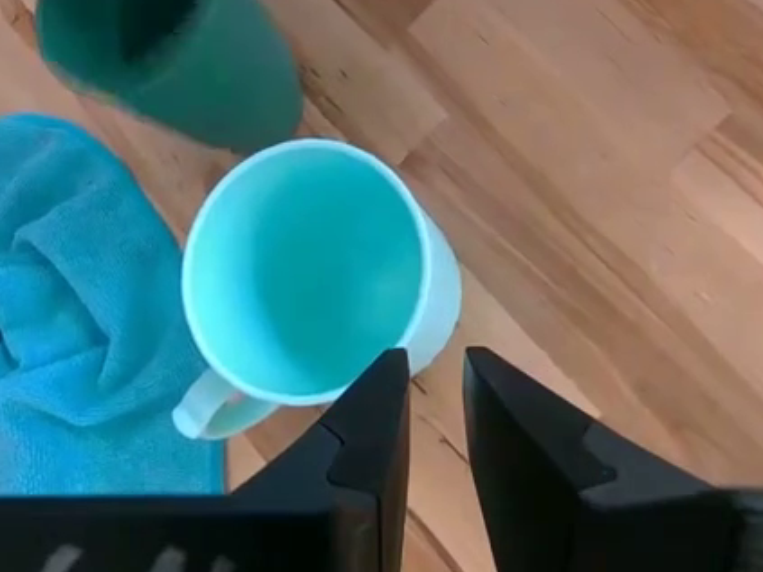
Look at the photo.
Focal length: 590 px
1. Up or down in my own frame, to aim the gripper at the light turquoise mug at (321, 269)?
down
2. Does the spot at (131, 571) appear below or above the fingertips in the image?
below
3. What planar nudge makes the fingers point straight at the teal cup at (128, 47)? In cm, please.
left by 12.5 and up by 5.9
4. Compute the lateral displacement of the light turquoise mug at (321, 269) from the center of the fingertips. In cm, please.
left by 4.0
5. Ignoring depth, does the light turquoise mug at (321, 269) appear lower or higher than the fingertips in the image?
higher
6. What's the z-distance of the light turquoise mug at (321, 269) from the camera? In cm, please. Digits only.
27.2
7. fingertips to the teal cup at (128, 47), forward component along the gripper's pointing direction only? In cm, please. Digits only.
18.2
